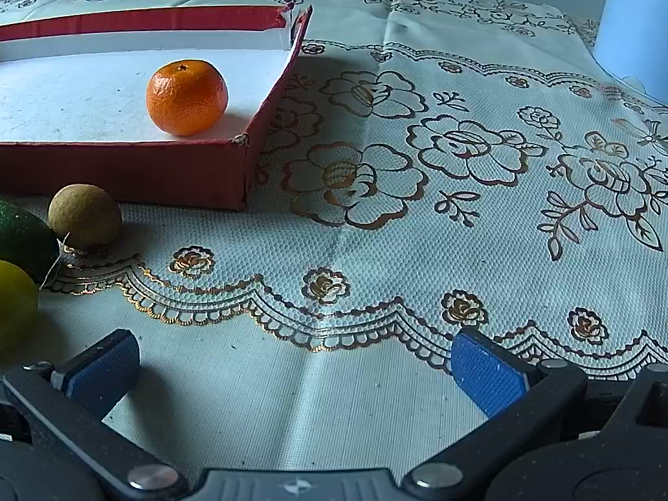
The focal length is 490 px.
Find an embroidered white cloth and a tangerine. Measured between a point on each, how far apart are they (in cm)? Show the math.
Embroidered white cloth: pixel (456, 169), depth: about 23.2 cm
Tangerine: pixel (187, 92), depth: about 23.3 cm
Offset in the image plane: about 14.0 cm
Depth offset = 23.3 - 23.2 = 0.1 cm
Total distance = sqrt(offset in the image plane^2 + depth offset^2) = sqrt(14.0^2 + 0.1^2) = 14.0 cm
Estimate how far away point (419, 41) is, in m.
0.37
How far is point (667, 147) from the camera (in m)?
0.26
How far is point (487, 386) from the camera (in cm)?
10.5
